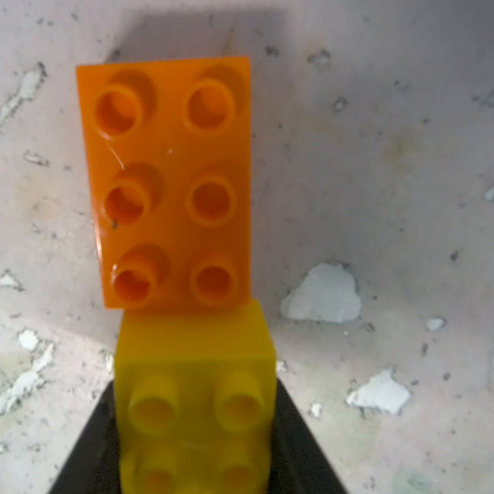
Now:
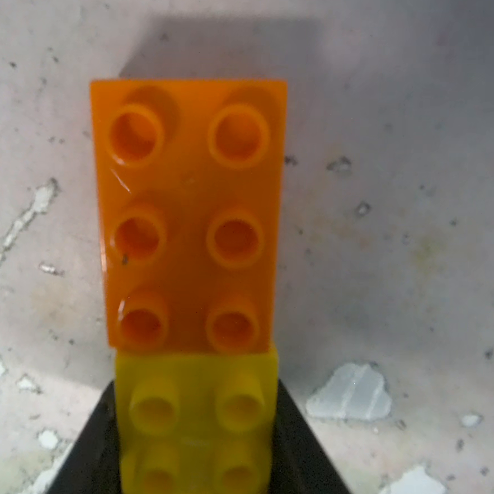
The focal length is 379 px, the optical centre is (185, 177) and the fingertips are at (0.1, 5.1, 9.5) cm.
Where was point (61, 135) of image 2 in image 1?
[49, 17]
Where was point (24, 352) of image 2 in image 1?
[6, 246]
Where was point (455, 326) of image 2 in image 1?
[424, 227]
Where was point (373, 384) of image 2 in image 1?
[345, 285]
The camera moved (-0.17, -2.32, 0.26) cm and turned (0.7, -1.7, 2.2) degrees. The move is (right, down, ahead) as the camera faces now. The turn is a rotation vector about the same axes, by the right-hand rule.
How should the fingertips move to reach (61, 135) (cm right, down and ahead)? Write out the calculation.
Match in image 1: (49, 17)
Lens distortion: small
With the camera's turn undone = (49, 17) rotated by (-0.7, 1.7, -2.2) degrees = (56, 29)
Parallax in y = 29 - 135 = -106 px
Pixels from centre = 29 - 177 = -148 px
Depth = (focal length * move down - pixels from centre * move ahead) / parallax = (379 * (-2.32) - (-148) * 0.26) / (-106) = (-879.28 - (-38.48)) / (-106) = -840.8 / (-106) = 7.9 cm
Right of the camera = (x - centre x) * depth / focal length = (61 - 185) * 7.9 / 379 = -2.6 cm
Down from the camera = (y - centre y) * depth / focal length = (135 - 177) * 7.9 / 379 = -0.9 cm
Offset = (right, down, depth) - fingertips = (-2.6, -0.9, 7.9) - (0.1, 5.1, 9.5) = (-2.7, -6.0, -1.6) cm
Would closing now pinch that exact spot? no
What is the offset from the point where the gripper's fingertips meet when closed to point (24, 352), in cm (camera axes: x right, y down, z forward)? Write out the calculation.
Match in image 1: (6, 246)
Lens distortion: small, but non-square pixels can throw off triangulation
Depth by eye ≈ 10.2 cm
Right of the camera ≈ -4.4 cm
Down from the camera ≈ 4.4 cm
Offset = (right, down, depth) - fingertips = (-4.4, 4.4, 10.2) - (0.1, 5.1, 9.5) = (-4.5, -0.7, 0.7) cm
Would closing now pinch that exact spot? maybe
